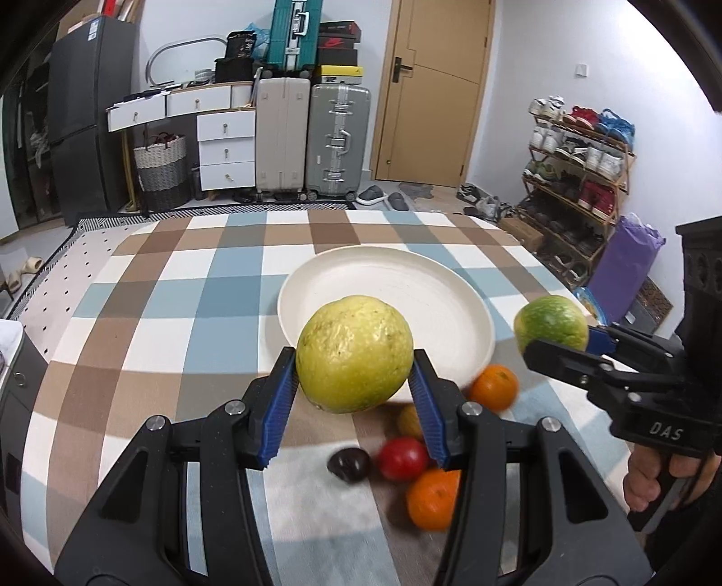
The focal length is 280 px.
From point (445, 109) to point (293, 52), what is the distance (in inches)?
52.23

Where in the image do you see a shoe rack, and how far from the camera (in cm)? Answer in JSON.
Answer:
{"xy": [578, 162], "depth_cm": 96.3}

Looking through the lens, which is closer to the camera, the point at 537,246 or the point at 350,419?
the point at 350,419

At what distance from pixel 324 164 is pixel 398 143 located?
820 mm

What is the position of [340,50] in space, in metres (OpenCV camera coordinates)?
(-0.077, -1.360, 1.193)

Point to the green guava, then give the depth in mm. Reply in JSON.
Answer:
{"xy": [551, 322], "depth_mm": 125}

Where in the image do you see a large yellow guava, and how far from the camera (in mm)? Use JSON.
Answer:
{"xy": [354, 354], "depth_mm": 96}

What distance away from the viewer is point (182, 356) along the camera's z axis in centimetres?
19.9

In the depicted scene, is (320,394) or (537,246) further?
(537,246)

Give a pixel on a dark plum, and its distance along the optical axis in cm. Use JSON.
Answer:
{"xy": [348, 464], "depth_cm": 13.5}

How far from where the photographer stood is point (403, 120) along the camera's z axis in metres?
1.863

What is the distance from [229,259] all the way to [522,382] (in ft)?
1.144

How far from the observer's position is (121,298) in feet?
0.766

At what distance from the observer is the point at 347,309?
10.8 cm

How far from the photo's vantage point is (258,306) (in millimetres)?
259

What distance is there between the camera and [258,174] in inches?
57.23

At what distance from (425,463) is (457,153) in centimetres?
250.6

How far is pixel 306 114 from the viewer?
4.280ft

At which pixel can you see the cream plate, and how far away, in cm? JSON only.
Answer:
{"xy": [433, 284], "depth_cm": 30.6}

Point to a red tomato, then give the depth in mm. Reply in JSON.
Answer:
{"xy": [402, 458], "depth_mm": 133}

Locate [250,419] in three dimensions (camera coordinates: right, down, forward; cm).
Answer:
(-3.1, 4.1, 7.3)

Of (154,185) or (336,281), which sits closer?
(336,281)

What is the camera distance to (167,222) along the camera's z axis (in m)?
0.377
